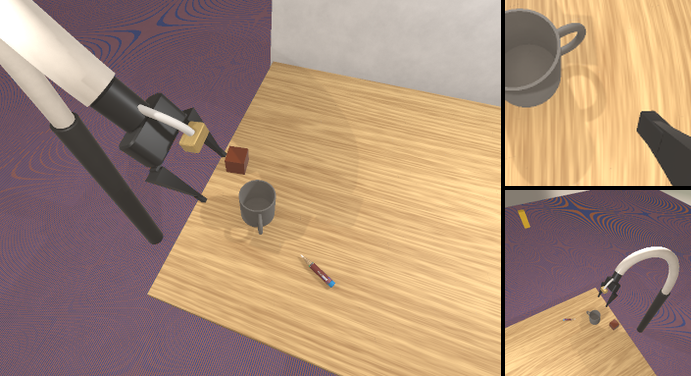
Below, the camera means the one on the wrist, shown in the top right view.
* **the mug near column 522, row 54 depth from viewpoint:** 0.281 metres
* **line length pixel column 563, row 81 to the mug near column 522, row 54:** 0.063 metres
* **distance camera to pixel column 558, row 133:** 0.269 metres
* **pixel column 563, row 81 depth value:** 0.285 metres
